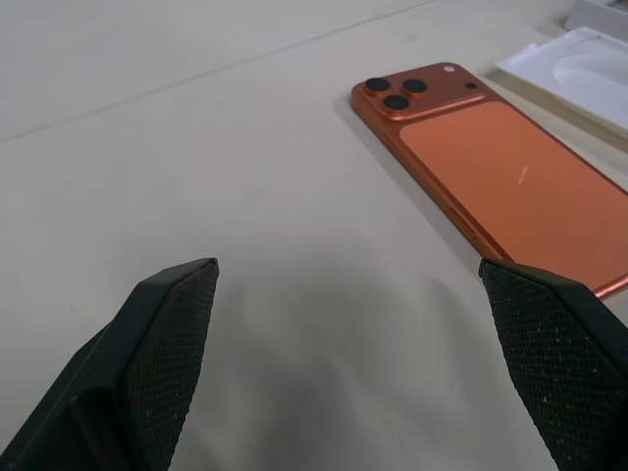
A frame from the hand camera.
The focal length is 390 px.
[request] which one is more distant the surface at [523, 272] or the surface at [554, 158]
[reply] surface at [554, 158]
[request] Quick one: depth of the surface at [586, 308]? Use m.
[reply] 0.068
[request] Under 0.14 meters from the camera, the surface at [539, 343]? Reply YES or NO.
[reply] YES.
